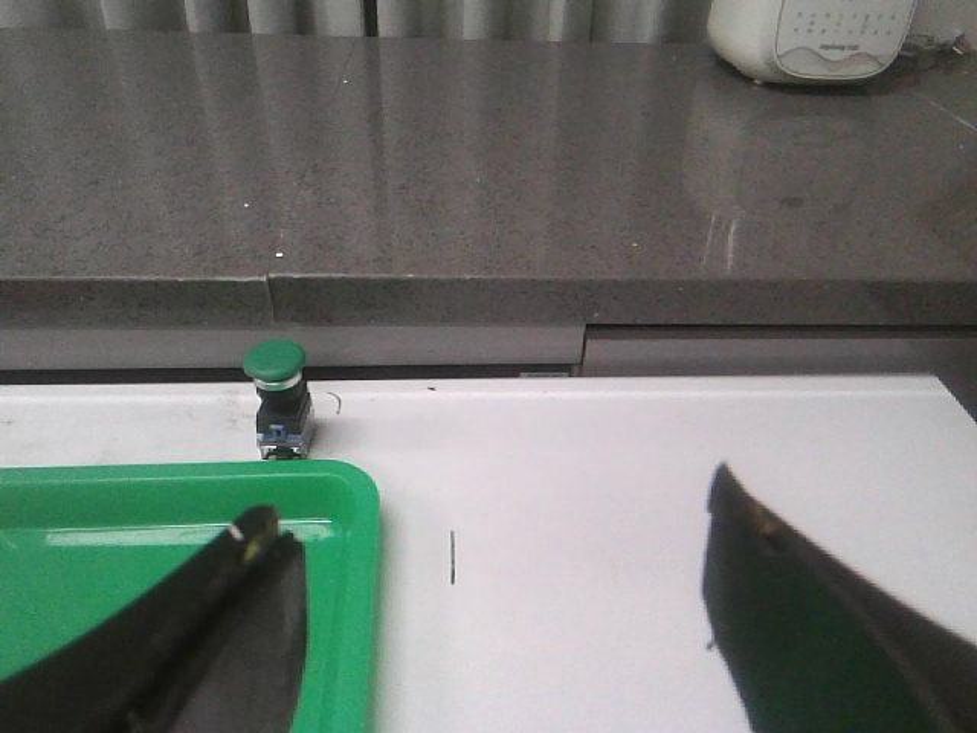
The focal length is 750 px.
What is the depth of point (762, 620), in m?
0.09
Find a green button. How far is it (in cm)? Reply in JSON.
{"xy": [277, 359], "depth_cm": 47.3}
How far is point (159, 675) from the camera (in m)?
0.07
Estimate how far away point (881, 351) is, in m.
0.59
